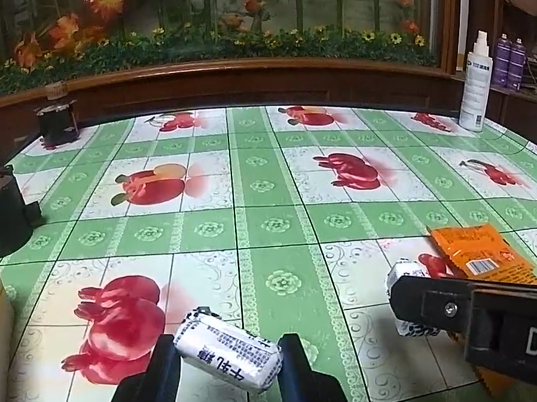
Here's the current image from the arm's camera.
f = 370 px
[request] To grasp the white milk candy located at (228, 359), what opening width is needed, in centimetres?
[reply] 1.7 centimetres.
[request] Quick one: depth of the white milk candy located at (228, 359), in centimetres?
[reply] 10.9 centimetres.
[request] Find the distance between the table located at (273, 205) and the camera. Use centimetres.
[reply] 32.0 centimetres.
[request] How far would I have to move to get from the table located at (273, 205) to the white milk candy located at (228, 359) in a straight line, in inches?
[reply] 8.9 inches.
